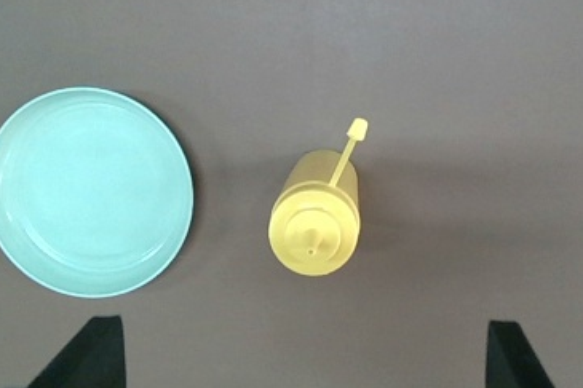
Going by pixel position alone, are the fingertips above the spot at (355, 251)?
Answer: no
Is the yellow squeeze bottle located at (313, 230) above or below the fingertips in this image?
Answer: above
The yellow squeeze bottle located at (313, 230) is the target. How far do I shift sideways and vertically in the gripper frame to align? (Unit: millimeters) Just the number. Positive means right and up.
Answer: (-12, -48)
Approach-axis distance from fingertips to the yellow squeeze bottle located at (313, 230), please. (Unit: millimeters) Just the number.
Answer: 244
